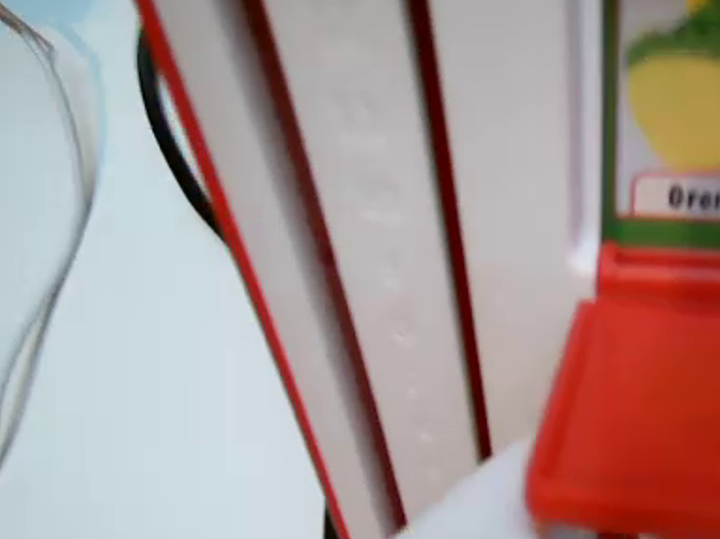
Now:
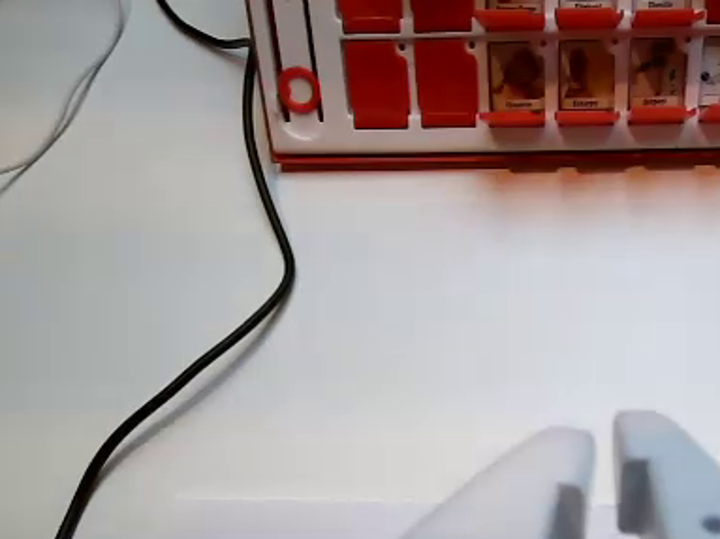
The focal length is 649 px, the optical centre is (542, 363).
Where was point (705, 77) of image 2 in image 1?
out of view
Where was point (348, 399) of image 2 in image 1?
out of view
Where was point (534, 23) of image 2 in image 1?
out of view
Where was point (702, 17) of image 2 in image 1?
out of view
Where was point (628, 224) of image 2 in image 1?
out of view
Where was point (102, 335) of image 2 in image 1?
out of view
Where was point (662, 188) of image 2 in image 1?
out of view
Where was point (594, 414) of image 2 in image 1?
out of view
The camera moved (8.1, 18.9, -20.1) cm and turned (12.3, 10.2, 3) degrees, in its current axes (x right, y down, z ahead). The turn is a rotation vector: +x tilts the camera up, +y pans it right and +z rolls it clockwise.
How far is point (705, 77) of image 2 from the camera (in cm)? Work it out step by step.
Same point in image 1: out of view, so can't triangulate
Estimated depth ≈ 28.7 cm
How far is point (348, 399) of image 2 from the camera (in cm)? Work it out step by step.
Same point in image 1: out of view, so can't triangulate
Estimated depth ≈ 26.7 cm
